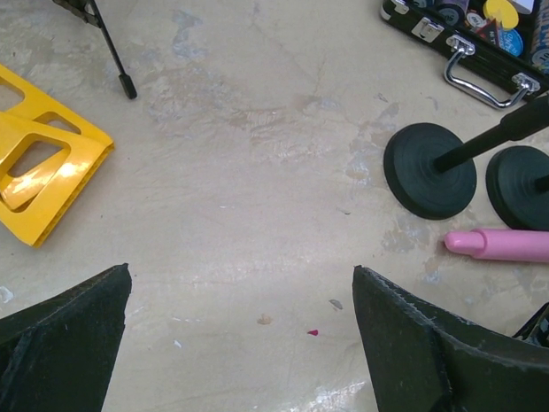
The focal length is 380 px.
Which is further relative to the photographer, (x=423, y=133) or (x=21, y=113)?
(x=423, y=133)

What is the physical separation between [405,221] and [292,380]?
0.645 ft

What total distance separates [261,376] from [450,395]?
0.274 metres

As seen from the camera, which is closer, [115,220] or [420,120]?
[115,220]

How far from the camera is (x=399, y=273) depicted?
1.265 ft

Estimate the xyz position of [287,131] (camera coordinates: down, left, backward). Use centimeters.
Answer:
(-7.6, -1.3, -39.1)

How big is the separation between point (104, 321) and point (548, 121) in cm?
33.3

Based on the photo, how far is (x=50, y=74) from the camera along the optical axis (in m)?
0.336

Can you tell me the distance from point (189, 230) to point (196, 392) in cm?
13.4

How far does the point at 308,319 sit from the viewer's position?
34.6 centimetres

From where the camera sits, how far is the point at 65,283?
29.7cm

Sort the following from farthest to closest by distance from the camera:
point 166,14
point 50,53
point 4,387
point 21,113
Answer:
point 166,14 > point 50,53 > point 21,113 > point 4,387

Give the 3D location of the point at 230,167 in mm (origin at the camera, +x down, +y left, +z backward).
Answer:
(-36, 42, -363)

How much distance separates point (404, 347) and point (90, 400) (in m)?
0.090

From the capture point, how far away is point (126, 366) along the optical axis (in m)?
0.294

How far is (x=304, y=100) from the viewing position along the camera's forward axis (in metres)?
0.407

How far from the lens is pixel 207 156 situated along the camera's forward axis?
0.359m

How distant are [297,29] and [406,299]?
0.396 m

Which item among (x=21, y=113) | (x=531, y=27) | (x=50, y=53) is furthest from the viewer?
(x=531, y=27)

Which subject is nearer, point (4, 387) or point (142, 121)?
point (4, 387)

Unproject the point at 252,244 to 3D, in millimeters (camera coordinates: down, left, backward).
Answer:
(35, 20, -350)

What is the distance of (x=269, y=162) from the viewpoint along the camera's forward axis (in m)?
0.376

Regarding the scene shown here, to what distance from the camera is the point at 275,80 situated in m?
0.404
